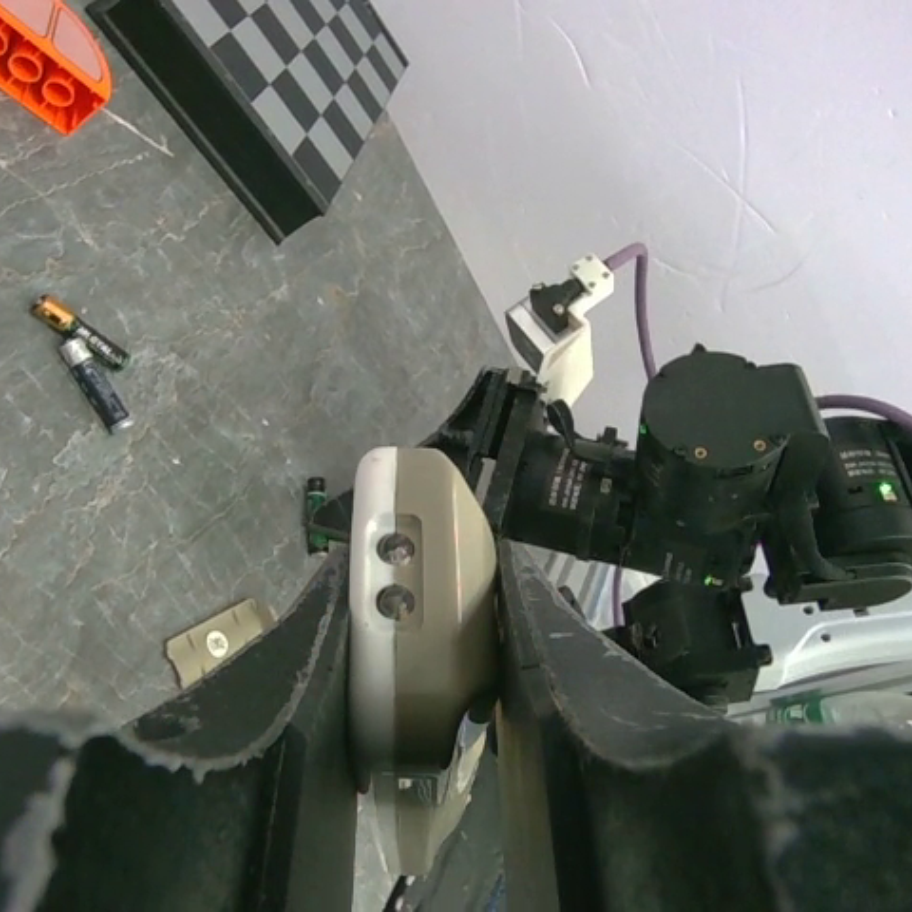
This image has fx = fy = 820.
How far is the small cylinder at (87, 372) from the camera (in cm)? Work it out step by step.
Real size ≈ 4.2 cm
Edges: (67, 340), (122, 429)
Apparent size = sqrt((122 - 67)^2 + (429 - 340)^2) = 105 px
Depth = focal length * real size / apparent size = 820 * 4.2 / 105 = 32.8 cm
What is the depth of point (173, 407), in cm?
37.9
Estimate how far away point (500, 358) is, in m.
0.758
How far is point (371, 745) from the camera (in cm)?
10.7
